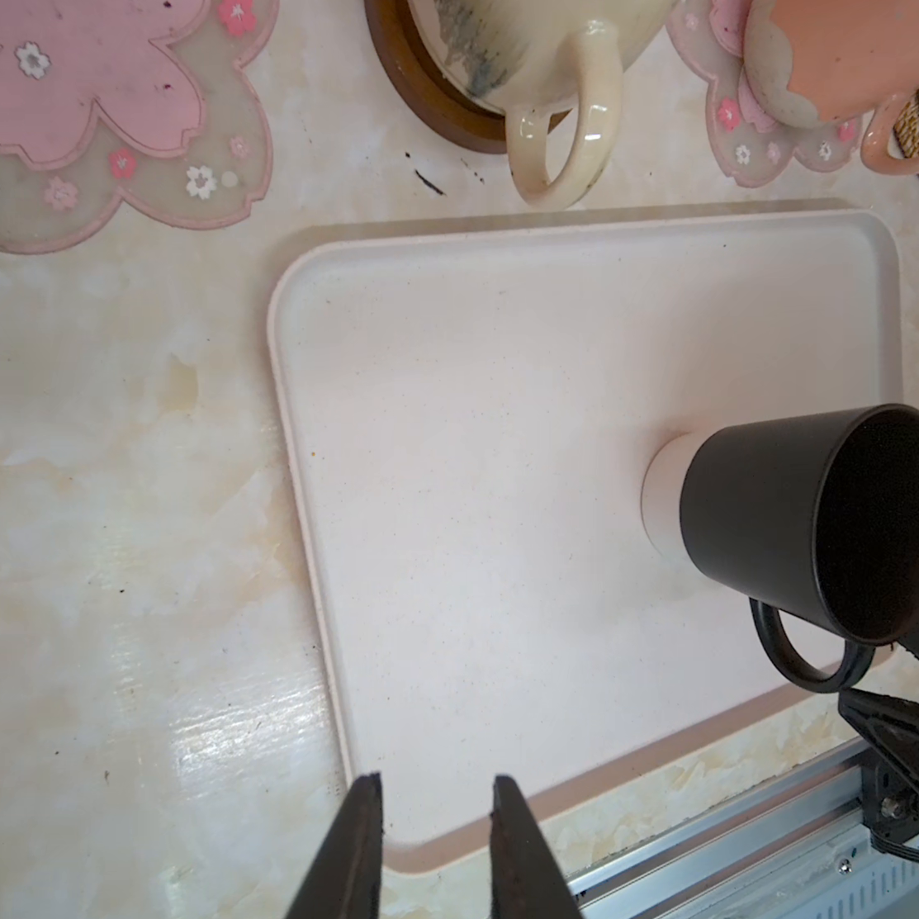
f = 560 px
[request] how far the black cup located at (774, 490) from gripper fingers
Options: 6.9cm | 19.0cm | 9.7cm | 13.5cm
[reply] 19.0cm
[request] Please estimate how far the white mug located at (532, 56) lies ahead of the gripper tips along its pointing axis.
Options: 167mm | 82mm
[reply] 167mm
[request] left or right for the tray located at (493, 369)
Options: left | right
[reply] right
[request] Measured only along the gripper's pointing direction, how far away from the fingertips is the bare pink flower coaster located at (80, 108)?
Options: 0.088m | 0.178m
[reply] 0.178m
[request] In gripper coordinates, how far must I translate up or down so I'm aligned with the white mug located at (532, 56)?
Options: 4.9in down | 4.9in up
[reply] 4.9in up
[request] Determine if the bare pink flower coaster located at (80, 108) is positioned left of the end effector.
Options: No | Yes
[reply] Yes
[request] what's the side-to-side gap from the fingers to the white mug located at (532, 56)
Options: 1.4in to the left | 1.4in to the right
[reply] 1.4in to the right
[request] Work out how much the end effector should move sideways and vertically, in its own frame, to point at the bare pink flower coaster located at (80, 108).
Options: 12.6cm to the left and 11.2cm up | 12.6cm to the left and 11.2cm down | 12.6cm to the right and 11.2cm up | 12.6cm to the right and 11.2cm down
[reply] 12.6cm to the left and 11.2cm up
